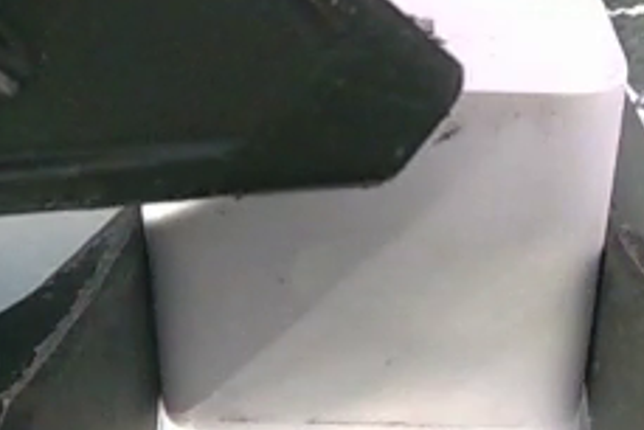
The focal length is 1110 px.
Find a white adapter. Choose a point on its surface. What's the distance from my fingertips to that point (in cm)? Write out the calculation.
Where the fingertips would meet: pixel (380, 220), depth ≈ 14.9 cm
White adapter: pixel (397, 324), depth ≈ 12.5 cm
Forward = object depth − fingertip depth = 12.5 − 14.9 = -2.4 cm
Right of the fingertips ≈ 0.2 cm
Down from the fingertips ≈ 0.9 cm
Straight-line distance = √(forward² + right² + down²) = √((-2.4)² + 0.2² + 0.9²) = 2.6 cm
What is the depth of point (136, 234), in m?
0.12
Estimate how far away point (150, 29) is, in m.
0.09
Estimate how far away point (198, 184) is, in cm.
9.0
